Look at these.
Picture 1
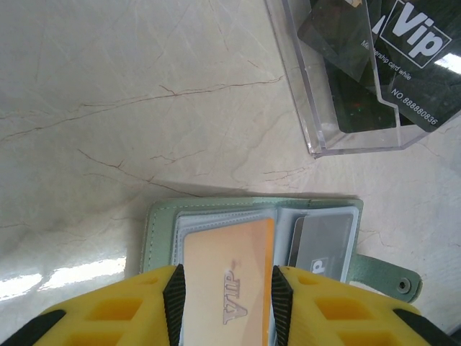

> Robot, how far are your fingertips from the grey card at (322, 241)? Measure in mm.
100mm
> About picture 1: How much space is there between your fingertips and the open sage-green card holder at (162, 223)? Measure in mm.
43mm
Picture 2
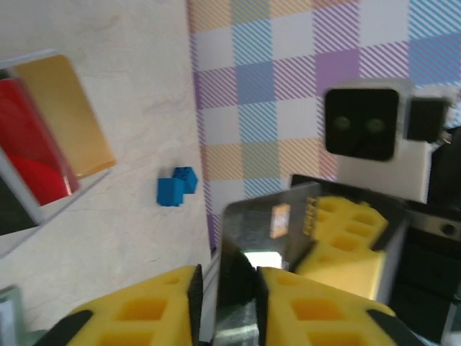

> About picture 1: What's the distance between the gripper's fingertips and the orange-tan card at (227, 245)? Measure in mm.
46mm
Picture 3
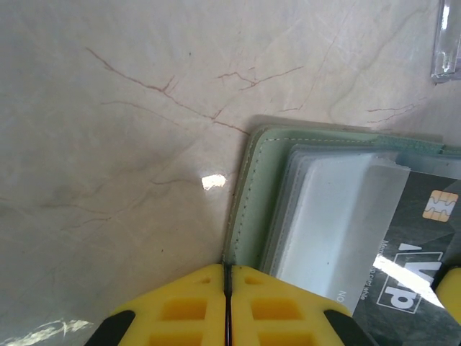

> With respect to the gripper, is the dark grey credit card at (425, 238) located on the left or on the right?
right
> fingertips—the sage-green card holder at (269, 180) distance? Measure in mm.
36mm
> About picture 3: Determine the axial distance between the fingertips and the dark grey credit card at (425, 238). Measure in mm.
16mm
